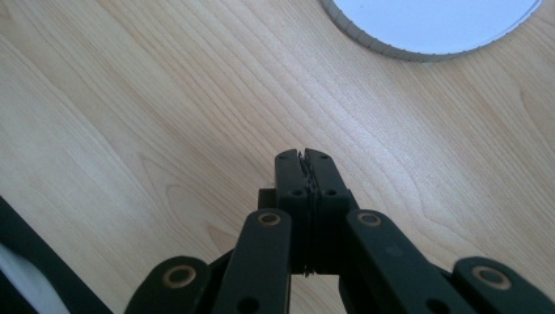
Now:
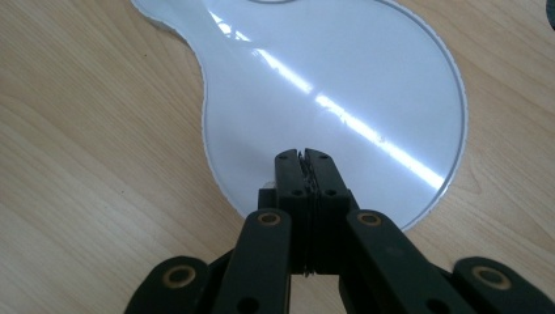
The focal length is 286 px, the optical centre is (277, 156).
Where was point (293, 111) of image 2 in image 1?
out of view
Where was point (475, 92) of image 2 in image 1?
out of view
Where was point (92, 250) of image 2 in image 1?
[162, 39]
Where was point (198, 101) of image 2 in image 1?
out of view
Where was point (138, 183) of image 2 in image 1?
out of view
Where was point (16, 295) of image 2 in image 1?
[70, 78]
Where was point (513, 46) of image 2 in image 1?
out of view
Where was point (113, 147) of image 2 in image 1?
out of view
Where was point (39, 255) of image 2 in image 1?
[103, 38]
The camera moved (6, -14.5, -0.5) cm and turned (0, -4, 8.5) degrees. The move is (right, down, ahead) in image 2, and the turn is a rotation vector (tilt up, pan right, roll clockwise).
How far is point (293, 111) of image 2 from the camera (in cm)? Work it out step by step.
Match in image 1: out of view, so can't triangulate
Depth by eye ≈ 19.2 cm
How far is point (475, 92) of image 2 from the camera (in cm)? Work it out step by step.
Match in image 1: out of view, so can't triangulate
Depth by eye ≈ 18.8 cm
